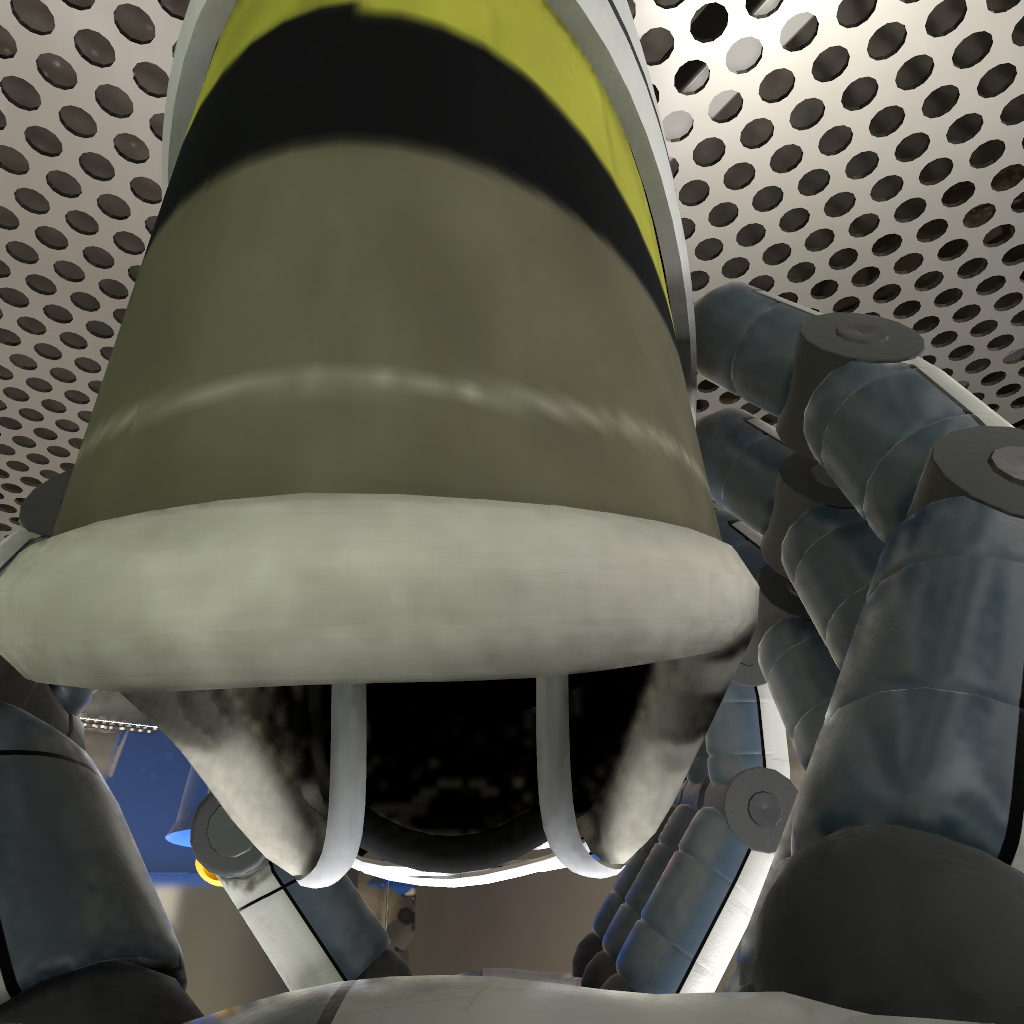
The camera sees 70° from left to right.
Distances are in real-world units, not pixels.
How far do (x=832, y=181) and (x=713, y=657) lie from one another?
0.186 meters

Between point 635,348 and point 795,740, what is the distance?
0.272 feet

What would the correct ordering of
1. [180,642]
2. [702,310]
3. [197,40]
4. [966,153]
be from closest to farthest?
[180,642] < [197,40] < [702,310] < [966,153]

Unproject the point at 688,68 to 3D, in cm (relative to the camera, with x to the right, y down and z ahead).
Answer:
(4.4, -11.2, 18.5)

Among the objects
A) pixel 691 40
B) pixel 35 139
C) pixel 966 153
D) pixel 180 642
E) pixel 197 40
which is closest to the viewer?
pixel 180 642

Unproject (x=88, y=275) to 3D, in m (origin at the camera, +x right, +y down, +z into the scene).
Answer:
(-0.132, -0.074, 0.229)

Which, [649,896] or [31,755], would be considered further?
[649,896]

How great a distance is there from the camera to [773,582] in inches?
5.03

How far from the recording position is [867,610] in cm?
6.6

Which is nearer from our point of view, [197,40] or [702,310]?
[197,40]

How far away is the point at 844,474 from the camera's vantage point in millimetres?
90

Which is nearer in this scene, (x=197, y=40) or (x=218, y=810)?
(x=197, y=40)

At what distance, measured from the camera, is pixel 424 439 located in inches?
1.46

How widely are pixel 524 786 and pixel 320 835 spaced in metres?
0.054

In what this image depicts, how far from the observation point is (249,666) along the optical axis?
3.2cm

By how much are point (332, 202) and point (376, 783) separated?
0.123 metres

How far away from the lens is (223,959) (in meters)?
0.533

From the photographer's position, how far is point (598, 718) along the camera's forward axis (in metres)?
0.236

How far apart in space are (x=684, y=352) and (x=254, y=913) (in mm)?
157

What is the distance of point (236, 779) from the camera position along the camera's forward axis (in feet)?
0.315

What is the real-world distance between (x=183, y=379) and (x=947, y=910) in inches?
1.98

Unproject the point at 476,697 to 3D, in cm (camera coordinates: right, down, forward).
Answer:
(-1.3, 6.7, 26.6)

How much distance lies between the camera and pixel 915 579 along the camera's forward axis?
63 mm
